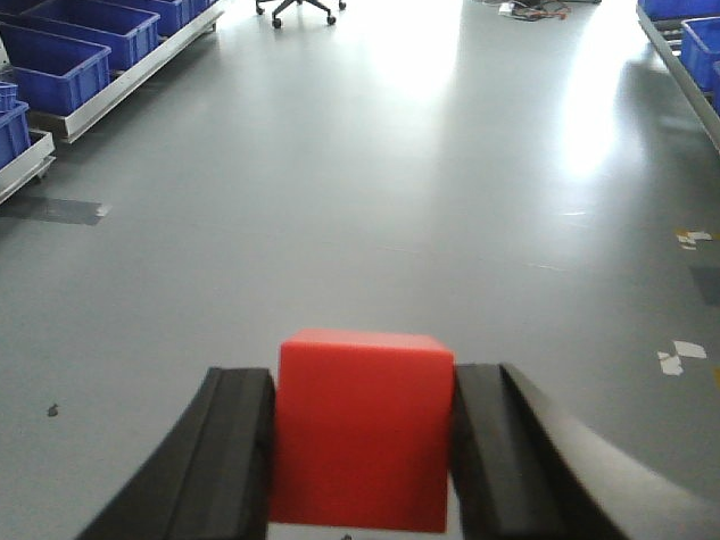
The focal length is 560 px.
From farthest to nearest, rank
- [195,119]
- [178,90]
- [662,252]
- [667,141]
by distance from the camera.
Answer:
[178,90] > [195,119] > [667,141] > [662,252]

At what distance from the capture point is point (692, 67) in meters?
2.226

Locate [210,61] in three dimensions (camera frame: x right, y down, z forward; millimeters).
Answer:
(-847, -1187, 3167)

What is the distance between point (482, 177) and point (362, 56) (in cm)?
144.9

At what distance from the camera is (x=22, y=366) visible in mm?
1449

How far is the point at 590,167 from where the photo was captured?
2.154 m

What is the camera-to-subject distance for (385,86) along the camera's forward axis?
283.4 centimetres

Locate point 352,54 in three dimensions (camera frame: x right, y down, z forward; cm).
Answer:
(-4.5, -125.3, 321.5)

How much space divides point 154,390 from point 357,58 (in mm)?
2380

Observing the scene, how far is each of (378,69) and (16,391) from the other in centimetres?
233.4

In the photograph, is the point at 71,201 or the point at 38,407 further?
the point at 71,201

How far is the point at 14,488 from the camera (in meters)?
1.195

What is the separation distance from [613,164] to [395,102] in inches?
40.58

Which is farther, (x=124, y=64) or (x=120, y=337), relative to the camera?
(x=124, y=64)

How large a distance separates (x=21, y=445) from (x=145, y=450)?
0.941 ft

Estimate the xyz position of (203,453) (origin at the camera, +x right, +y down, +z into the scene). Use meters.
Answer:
(-0.025, 0.030, 0.092)

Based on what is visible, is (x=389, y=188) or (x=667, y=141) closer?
(x=389, y=188)

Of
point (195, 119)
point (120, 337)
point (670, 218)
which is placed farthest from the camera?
point (195, 119)

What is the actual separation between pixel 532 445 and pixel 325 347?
0.133 feet

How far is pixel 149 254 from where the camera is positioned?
70.81 inches

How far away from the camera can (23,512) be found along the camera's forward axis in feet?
3.792

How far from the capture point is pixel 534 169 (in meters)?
2.151

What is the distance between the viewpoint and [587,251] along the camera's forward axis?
1752mm
